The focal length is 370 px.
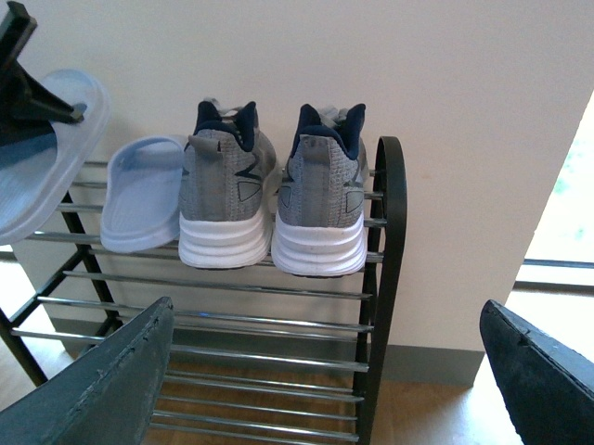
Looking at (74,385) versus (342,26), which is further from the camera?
(342,26)

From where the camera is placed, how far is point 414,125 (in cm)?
48.2

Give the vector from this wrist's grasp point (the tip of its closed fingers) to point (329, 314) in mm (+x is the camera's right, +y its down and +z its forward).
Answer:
(54, 150, 625)

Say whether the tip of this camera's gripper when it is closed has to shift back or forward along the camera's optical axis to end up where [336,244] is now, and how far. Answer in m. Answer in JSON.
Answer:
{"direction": "forward", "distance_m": 0.198}

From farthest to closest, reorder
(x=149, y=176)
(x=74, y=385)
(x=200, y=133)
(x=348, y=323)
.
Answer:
(x=348, y=323) → (x=149, y=176) → (x=200, y=133) → (x=74, y=385)

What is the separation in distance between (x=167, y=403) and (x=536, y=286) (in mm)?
1015

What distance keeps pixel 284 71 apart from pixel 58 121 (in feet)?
0.853

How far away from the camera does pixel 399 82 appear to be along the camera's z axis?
456mm

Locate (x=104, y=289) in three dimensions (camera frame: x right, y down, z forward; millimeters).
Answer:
(-377, 123, 718)

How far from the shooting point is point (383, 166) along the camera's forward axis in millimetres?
351

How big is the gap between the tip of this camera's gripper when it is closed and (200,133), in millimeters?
229

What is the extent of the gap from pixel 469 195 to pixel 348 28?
0.282 meters

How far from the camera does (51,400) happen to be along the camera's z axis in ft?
0.205

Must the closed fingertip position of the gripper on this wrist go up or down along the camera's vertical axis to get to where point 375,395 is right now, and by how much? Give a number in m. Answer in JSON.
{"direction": "down", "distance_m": 0.189}

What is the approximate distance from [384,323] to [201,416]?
21.96 inches

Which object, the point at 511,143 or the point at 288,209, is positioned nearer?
the point at 288,209

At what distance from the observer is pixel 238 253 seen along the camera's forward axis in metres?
0.318

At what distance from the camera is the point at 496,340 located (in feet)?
0.297

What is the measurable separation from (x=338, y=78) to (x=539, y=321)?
850mm

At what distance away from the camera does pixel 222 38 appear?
451mm

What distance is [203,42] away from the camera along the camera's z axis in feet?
1.497

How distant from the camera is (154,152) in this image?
0.434 m

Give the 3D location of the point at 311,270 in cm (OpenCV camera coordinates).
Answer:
(1.2, 3.6, 30.7)

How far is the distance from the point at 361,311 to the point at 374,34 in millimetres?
469

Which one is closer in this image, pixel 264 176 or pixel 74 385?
pixel 74 385

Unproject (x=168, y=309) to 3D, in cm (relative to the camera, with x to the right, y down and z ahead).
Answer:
(-3.3, 2.1, 9.6)

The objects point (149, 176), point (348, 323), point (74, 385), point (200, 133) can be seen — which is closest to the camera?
point (74, 385)
